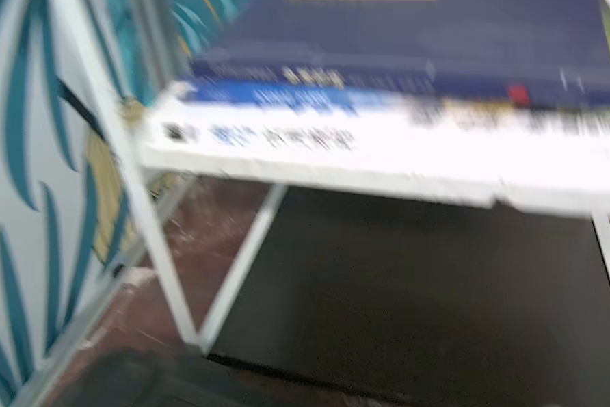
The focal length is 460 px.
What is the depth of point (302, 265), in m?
0.40
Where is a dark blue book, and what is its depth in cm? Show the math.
Location: (472, 32)
Edge pixels: (219, 37), (604, 30)
Apparent size = sqrt((604 - 219)**2 + (37 - 30)**2) = 385 px
Actual size ~ 17.9 cm
Depth = focal length * actual size / apparent size = 460 * 17.9 / 385 = 21.4 cm
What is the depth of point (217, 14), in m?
0.50
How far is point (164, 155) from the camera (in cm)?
22.6
